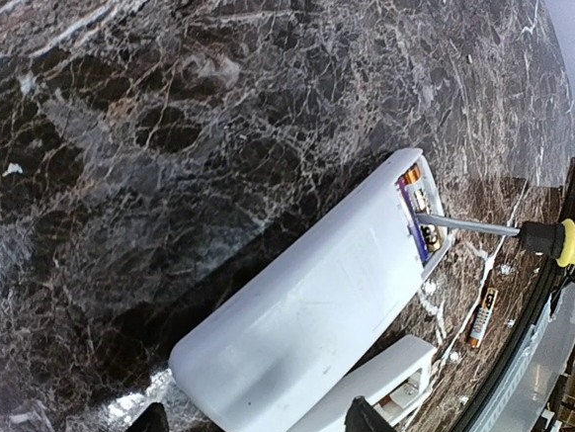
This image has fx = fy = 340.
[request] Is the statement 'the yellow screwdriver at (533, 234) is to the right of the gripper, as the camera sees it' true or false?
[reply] True.
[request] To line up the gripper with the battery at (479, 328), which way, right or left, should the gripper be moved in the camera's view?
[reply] Right.
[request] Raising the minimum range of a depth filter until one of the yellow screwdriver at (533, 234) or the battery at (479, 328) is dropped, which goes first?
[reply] The yellow screwdriver.
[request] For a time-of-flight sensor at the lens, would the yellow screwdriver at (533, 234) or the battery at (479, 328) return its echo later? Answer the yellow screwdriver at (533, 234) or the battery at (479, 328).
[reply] The battery.
